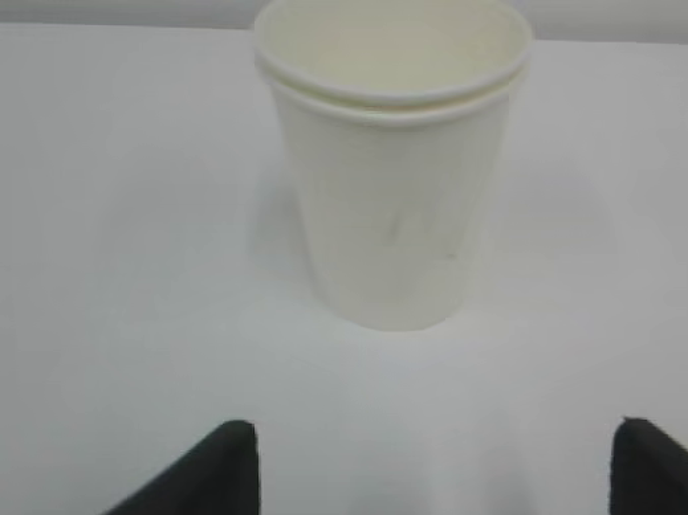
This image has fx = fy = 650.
For the TCP to aim directly at the cup, the required in-plane correction is 1.3 centimeters left and 3.1 centimeters up.
Only counting the approach direction, the cup is forward of the fingertip plane by 6.4 centimeters.
